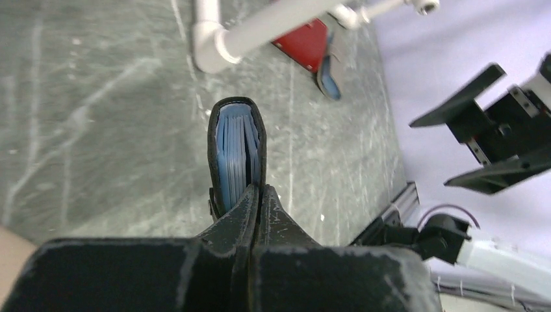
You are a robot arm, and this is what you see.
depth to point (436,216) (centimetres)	53
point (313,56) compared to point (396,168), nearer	point (313,56)
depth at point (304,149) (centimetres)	43
